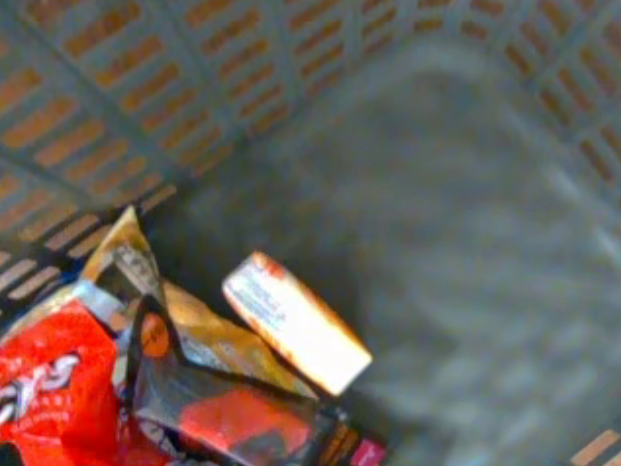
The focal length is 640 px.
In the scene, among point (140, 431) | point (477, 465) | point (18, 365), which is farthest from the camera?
point (477, 465)

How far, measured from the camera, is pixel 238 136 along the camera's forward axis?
12.74 inches

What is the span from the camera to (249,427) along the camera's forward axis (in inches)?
11.18

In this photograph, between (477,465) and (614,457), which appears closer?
(614,457)

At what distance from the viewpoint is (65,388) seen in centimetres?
26.2

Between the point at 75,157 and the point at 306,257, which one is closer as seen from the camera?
the point at 75,157

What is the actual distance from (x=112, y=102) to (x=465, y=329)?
212 mm

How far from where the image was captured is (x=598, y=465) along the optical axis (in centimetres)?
29.3

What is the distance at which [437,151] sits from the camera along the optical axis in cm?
34.9

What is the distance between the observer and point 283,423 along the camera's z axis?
295mm

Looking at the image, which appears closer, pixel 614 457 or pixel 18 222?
pixel 18 222

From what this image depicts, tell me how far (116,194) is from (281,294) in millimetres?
88

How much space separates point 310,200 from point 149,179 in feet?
0.29

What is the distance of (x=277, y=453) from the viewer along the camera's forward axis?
286mm

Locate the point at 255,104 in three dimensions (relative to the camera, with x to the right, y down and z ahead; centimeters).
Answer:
(-2.6, -6.1, 30.6)

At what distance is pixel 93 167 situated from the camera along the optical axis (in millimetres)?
264

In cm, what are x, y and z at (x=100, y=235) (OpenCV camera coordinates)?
(-10.5, 0.2, 32.6)

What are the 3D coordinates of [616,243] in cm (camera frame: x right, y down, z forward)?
(16.6, 0.6, 33.5)

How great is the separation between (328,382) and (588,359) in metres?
0.15

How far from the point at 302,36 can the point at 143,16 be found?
0.09 meters

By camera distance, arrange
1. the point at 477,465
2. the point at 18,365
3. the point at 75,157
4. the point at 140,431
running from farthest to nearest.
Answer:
the point at 477,465 > the point at 140,431 > the point at 18,365 > the point at 75,157

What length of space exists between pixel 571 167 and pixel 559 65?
0.06 meters

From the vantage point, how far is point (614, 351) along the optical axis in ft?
1.09
